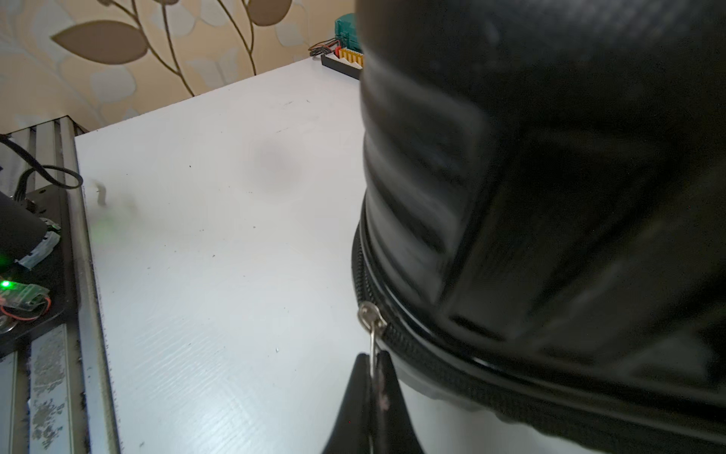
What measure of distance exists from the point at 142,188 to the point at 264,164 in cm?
15.0

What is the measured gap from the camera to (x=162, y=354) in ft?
0.641

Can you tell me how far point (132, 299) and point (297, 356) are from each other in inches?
6.36

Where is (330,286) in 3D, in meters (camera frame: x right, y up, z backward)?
(-0.030, -0.051, -0.225)

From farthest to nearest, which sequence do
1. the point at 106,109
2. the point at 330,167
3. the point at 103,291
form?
the point at 106,109, the point at 330,167, the point at 103,291

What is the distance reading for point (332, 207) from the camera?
0.284 metres

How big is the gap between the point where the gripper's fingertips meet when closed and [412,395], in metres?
0.101

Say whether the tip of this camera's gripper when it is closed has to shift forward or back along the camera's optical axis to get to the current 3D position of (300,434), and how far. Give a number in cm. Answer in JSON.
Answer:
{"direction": "forward", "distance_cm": 6.7}

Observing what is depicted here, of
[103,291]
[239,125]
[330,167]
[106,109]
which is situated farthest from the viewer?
[106,109]

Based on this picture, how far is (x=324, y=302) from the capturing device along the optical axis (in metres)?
0.216

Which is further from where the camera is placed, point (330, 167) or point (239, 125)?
point (239, 125)

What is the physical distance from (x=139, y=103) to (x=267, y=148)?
1.070 feet

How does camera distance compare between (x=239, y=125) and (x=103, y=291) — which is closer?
(x=103, y=291)

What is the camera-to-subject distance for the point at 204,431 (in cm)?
16.5

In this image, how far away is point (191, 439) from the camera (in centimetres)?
16.3

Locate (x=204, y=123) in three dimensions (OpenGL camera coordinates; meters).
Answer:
(-0.256, 0.152, -0.409)

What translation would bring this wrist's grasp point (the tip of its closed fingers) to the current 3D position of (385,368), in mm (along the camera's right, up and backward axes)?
(6, 6, 11)

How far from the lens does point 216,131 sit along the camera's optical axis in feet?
1.289

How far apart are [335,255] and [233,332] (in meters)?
0.102

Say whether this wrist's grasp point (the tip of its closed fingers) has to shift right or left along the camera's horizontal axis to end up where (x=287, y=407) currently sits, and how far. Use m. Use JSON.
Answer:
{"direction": "left", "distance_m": 0.052}

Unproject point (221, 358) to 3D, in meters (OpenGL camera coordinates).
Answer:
(-0.108, -0.094, -0.192)

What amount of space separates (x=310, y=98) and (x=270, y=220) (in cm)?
27.2

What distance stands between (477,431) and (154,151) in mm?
480

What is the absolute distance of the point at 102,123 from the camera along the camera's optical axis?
461 mm

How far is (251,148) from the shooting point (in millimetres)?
361

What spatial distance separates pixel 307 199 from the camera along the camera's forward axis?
0.294 meters

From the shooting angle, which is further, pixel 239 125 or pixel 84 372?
pixel 239 125
